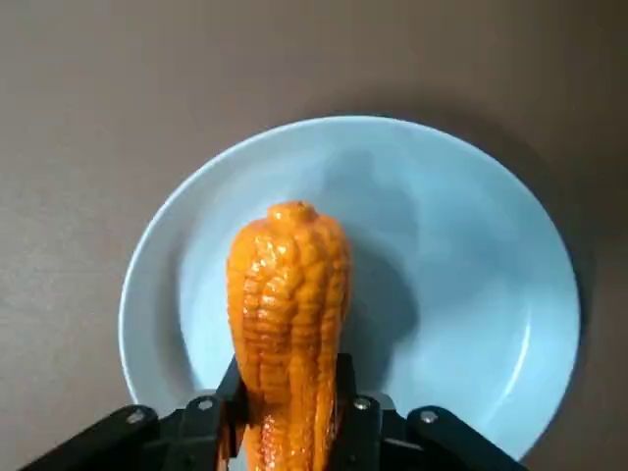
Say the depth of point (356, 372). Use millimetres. 174
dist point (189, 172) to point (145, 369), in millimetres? 86
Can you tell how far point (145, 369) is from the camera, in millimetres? 160
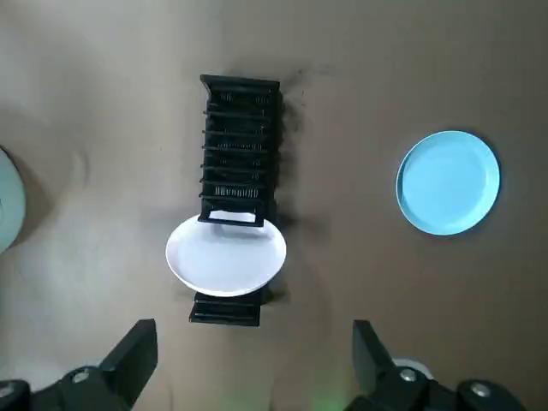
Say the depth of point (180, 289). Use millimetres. 627
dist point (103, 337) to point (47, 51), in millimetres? 525
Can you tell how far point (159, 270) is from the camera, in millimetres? 620
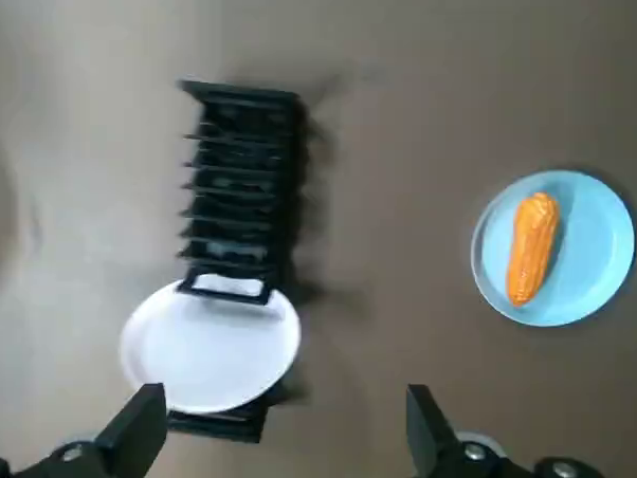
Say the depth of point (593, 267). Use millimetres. 497
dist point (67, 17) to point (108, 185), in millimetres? 198
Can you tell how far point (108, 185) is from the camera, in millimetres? 508
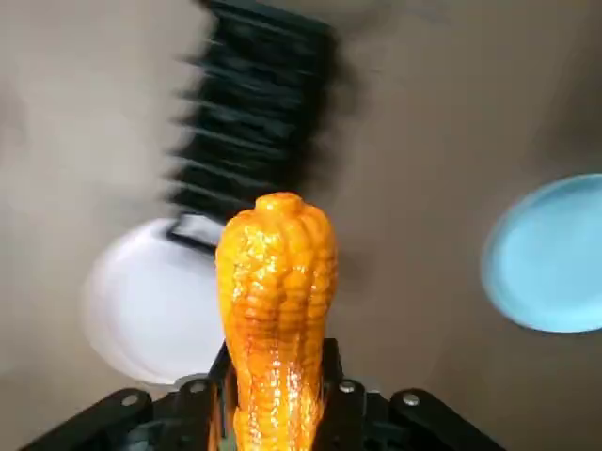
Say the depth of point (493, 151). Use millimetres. 360
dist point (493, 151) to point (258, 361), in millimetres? 336
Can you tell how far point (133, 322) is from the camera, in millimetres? 342
